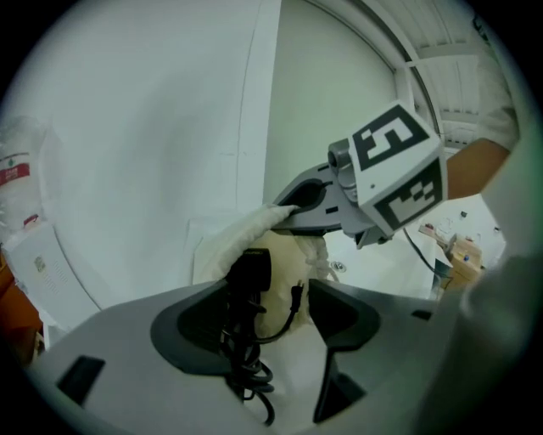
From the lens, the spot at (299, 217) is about 5.6 in away.
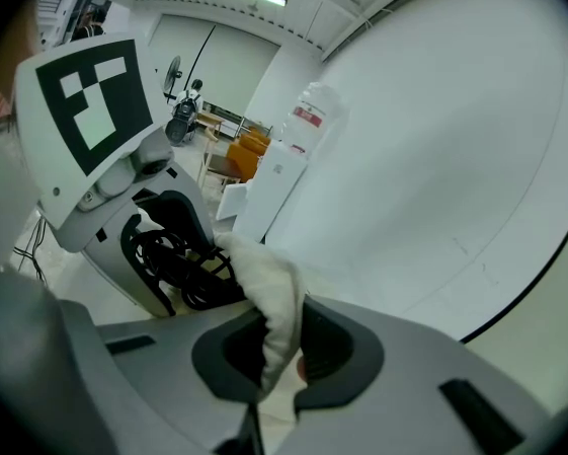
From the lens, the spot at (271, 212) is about 48.9 in away.
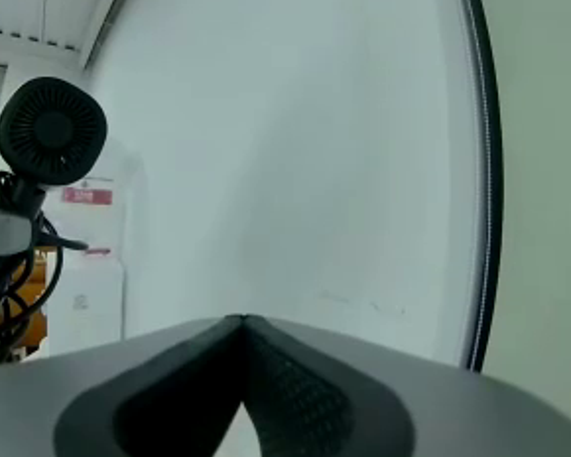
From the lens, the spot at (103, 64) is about 83.7 in away.
